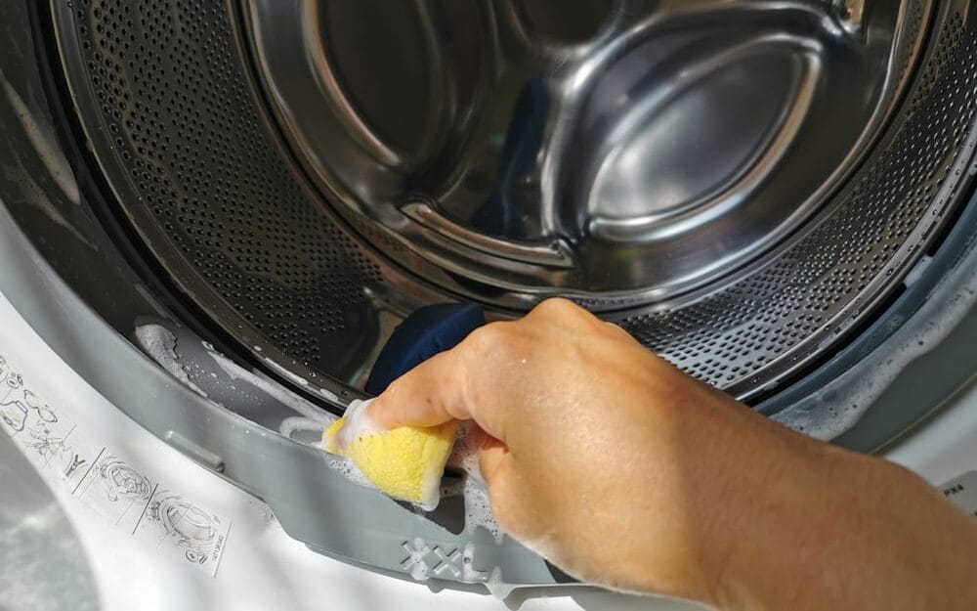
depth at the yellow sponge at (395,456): 563mm.
